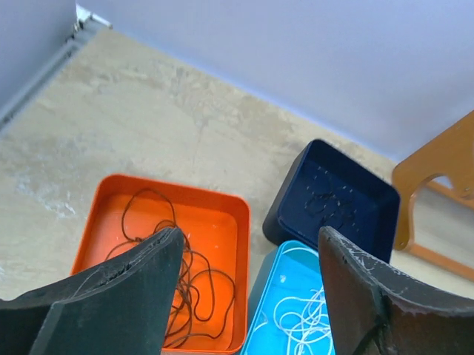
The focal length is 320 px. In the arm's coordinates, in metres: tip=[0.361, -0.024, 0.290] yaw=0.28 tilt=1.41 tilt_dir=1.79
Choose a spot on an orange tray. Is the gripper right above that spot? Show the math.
Orange tray: pixel (212, 212)
Going straight down, the gripper lands at: (168, 321)
Offset right in the image ~ 0.038 m
Offset up in the image ~ 0.146 m
Image right, in the arm's axes = (cos(yaw), sin(yaw)) = (cos(0.28), sin(0.28)) = (0.961, 0.276)
Image up, in the arm's axes = (-sin(yaw), cos(yaw)) = (-0.276, 0.961)
Move = offset right * image right + offset up * image up = 0.038 * (0.961, 0.276) + 0.146 * (-0.276, 0.961) = (-0.004, 0.151) m
New position = tip + move = (0.361, -0.024) + (-0.004, 0.151) = (0.357, 0.127) m
Distance to move = sqrt((-0.004)**2 + 0.151**2) = 0.151 m
Lined up (within 0.02 m)? 0.151 >= 0.02, so no
